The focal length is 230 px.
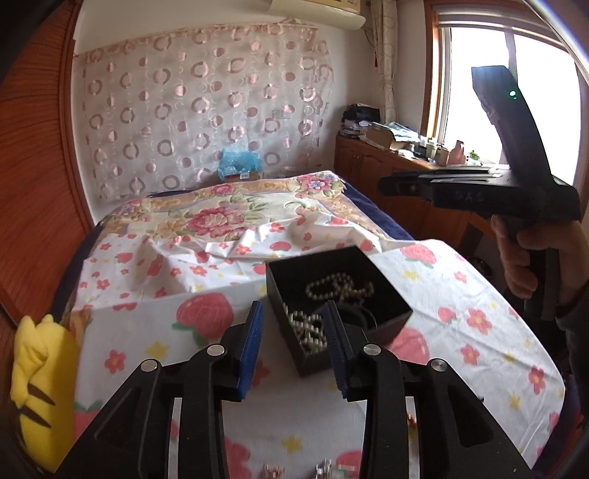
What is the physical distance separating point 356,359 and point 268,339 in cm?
18.7

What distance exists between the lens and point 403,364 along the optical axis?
70mm

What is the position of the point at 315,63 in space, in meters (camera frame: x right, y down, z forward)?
(0.190, -1.685, 1.527)

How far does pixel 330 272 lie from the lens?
30.3 cm

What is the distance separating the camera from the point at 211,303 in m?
0.281

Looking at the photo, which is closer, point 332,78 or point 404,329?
point 404,329

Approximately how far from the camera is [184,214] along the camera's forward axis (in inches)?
41.18

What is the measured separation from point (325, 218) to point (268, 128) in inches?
54.57

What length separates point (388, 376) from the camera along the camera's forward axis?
62 mm

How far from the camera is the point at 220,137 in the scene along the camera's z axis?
1.708 m

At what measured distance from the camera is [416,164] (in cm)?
130.4

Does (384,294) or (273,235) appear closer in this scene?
(384,294)

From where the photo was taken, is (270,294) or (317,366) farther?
(270,294)

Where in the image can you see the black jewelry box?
(390, 316)

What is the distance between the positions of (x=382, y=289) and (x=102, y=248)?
99.7 cm

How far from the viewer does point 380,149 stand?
158.6 centimetres

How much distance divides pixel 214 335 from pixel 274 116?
1975mm

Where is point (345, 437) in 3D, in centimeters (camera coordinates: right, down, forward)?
(4.7, 17.4, 15.4)
